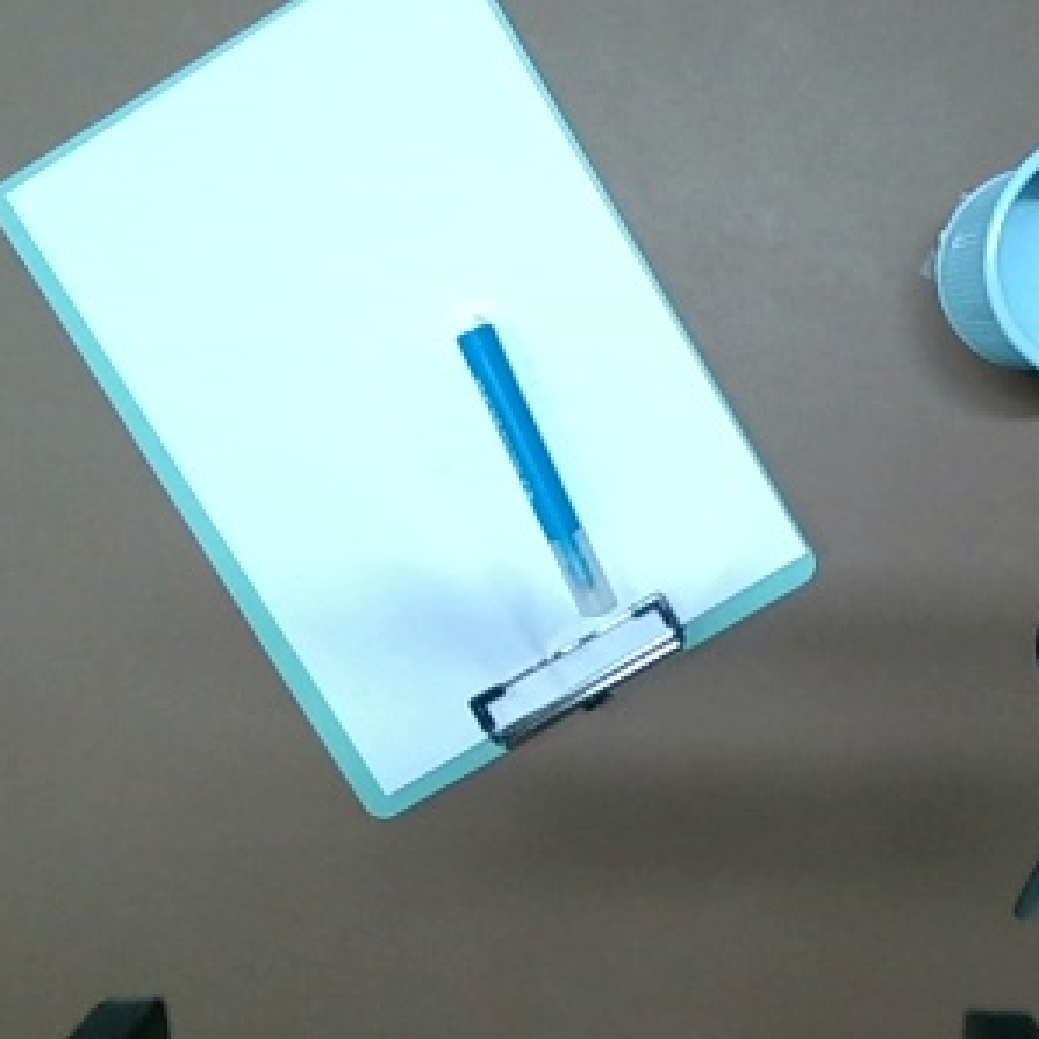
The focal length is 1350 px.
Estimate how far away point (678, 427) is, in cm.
56.1
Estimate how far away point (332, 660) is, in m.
0.575
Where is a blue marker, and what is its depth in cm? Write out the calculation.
Pixel: (486, 353)
Edge pixels: (473, 330), (602, 612)
Apparent span = √((602 − 473)² + (612 − 330)²) = 310 px
Physical span ≈ 12.8 cm
Depth = focal length × physical span ÷ apparent span = 1350 × 12.8 ÷ 310 = 55.7 cm
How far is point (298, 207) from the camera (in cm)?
55.2
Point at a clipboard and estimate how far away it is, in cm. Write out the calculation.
Pixel: (266, 249)
Edge pixels: (214, 54), (602, 700)
Apparent span = √((602 − 214)² + (700 − 54)²) = 754 px
Physical span ≈ 30.9 cm
Depth = focal length × physical span ÷ apparent span = 1350 × 30.9 ÷ 754 = 55.3 cm
